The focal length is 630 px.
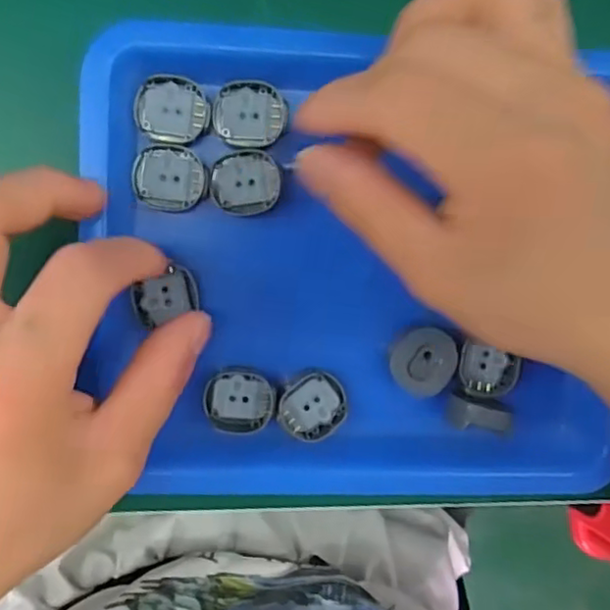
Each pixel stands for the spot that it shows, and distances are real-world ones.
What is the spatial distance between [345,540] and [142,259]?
0.26m

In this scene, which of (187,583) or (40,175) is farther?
(187,583)

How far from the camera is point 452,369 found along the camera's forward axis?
262 millimetres

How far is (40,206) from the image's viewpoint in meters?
0.20

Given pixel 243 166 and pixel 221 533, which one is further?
pixel 221 533

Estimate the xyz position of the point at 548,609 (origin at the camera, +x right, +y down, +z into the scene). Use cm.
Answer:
(37.9, 47.3, 101.8)

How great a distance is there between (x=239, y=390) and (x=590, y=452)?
0.481 feet

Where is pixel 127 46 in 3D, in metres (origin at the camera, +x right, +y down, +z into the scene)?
(-0.064, -0.093, 0.221)

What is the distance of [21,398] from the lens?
170 mm

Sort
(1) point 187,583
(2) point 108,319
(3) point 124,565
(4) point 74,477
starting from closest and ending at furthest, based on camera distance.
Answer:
(4) point 74,477, (2) point 108,319, (1) point 187,583, (3) point 124,565

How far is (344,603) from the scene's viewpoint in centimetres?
31.7

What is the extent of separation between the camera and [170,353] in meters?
0.21

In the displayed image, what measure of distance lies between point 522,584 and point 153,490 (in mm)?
966

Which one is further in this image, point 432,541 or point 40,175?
point 432,541

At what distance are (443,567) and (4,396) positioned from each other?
34.1 centimetres

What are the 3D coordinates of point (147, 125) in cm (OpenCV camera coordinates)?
(-6.1, -7.0, 24.1)

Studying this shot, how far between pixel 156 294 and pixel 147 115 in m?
0.07

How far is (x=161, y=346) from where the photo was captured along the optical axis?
0.708 ft

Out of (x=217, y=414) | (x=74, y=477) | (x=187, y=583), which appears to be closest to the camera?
(x=74, y=477)

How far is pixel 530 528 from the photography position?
3.442 feet

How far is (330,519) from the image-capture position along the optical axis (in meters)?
0.39

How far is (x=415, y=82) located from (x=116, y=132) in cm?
11.8

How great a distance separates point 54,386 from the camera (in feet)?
0.58
